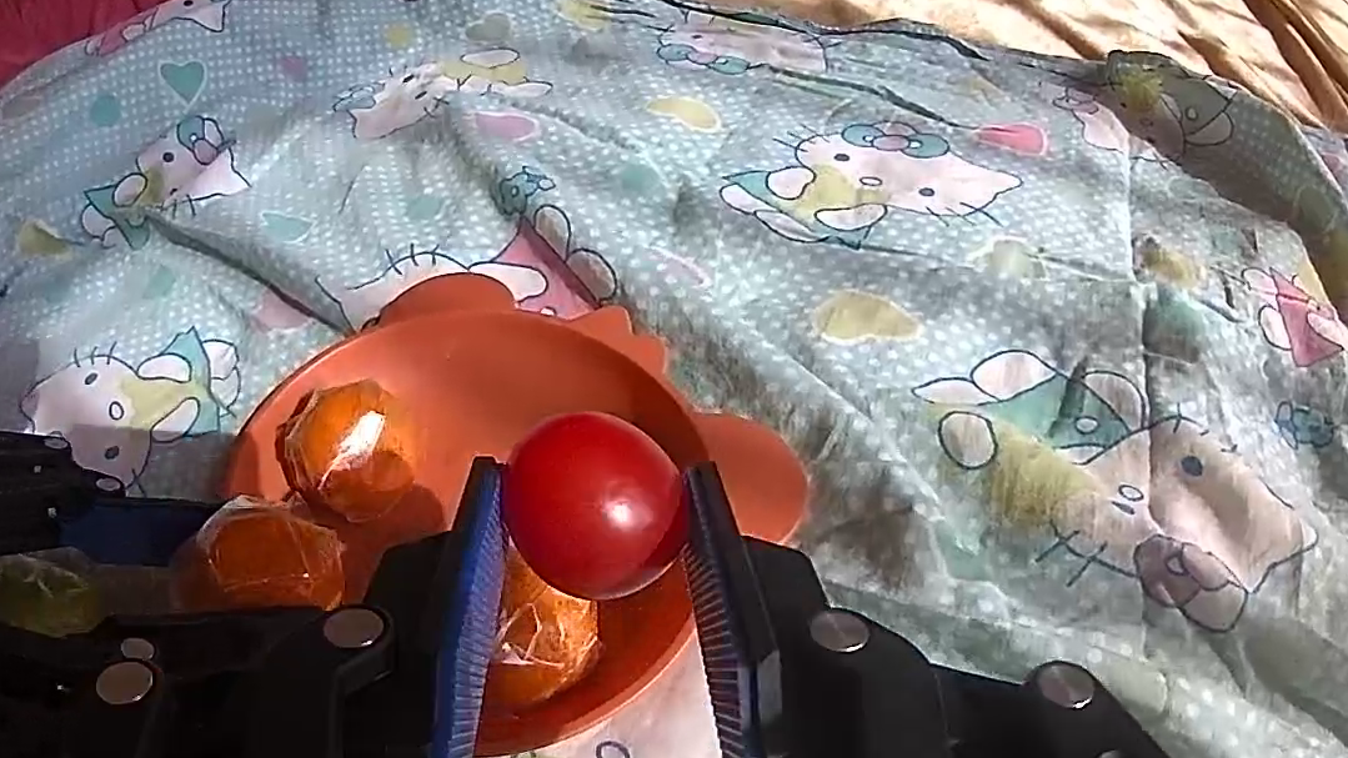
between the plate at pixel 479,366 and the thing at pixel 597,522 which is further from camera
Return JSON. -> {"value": "plate"}
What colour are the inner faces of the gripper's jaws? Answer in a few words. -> Blue, with black around them
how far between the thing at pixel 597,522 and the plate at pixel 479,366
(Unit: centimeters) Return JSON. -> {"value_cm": 15.2}
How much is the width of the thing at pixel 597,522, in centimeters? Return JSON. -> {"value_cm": 3.0}
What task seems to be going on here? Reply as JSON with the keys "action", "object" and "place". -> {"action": "picking up or putting down", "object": "round, shiny item", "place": "over a plate"}
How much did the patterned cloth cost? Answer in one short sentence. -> The photo can't show what the cloth cost.
